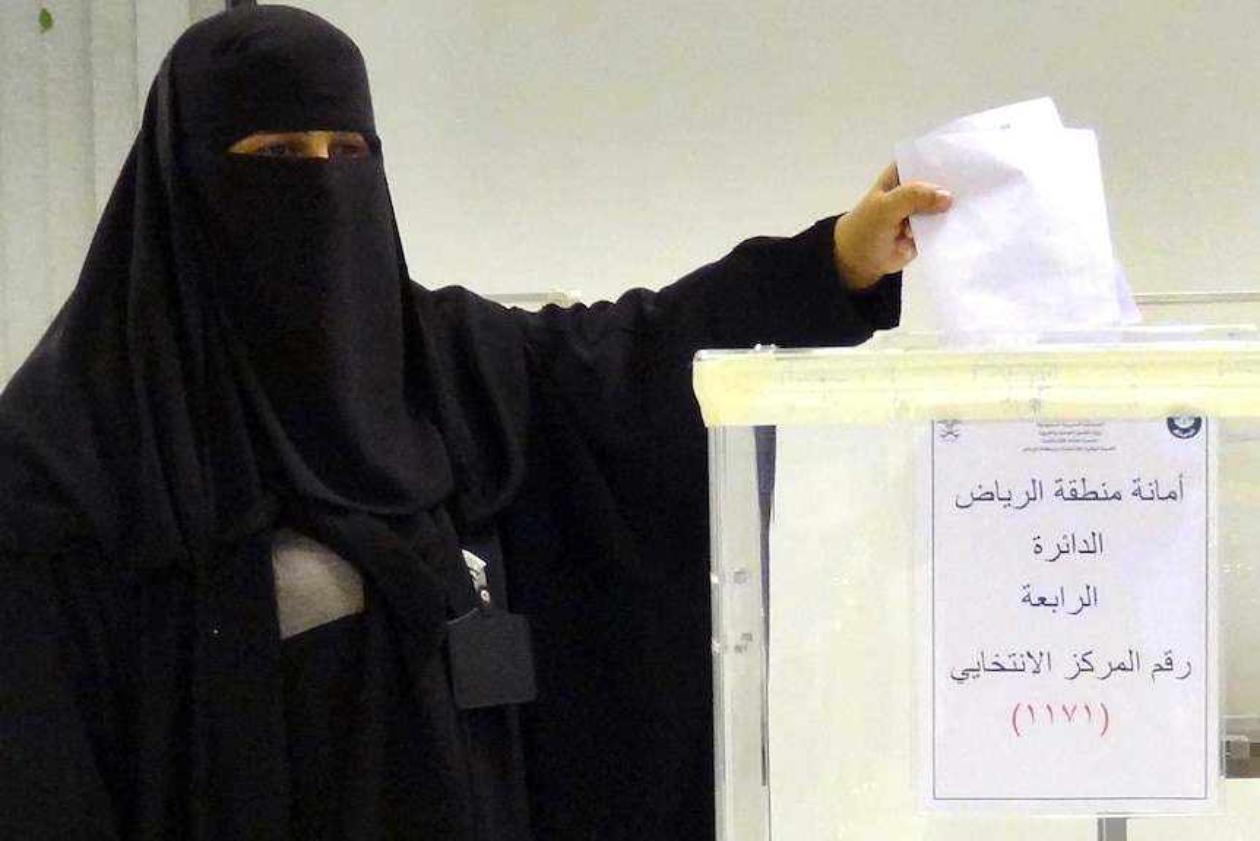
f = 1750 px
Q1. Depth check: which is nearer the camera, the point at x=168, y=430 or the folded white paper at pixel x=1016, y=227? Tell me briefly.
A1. The folded white paper at pixel x=1016, y=227 is nearer.

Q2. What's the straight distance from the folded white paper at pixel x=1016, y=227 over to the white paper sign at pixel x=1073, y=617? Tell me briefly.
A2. Best guess: 0.3 meters.

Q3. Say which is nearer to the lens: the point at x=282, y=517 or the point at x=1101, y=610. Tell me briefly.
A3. The closer one is the point at x=1101, y=610.

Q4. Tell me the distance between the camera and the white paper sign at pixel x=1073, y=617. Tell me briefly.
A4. It's 1.2 meters away.

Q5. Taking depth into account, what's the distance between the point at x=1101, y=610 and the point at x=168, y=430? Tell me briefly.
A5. About 0.9 meters.

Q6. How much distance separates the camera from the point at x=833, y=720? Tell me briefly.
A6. The point at x=833, y=720 sits about 1.3 meters away.

